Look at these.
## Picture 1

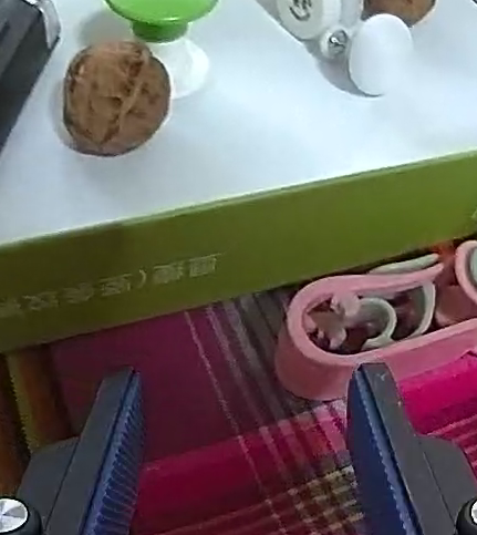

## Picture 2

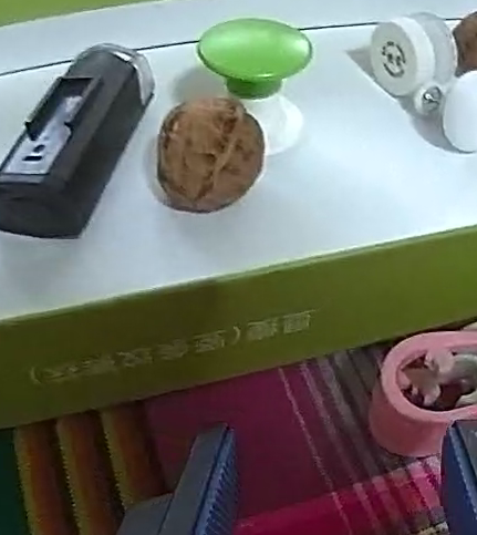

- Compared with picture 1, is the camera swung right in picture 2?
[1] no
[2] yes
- 1
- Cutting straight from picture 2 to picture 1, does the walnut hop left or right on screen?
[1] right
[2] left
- 2
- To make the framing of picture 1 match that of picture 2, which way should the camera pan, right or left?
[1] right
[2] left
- 2
